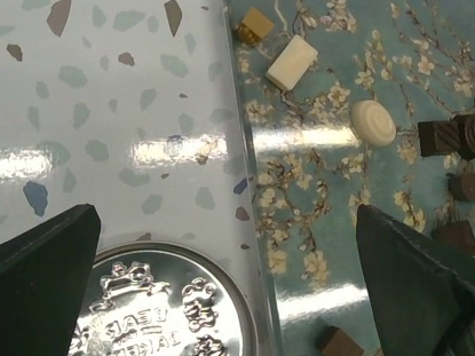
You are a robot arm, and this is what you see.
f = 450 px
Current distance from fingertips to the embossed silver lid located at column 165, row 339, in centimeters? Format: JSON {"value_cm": 16.6}
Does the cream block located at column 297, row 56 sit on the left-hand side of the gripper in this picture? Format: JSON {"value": false}
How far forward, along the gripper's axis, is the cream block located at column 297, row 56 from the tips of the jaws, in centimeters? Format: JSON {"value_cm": 16.7}
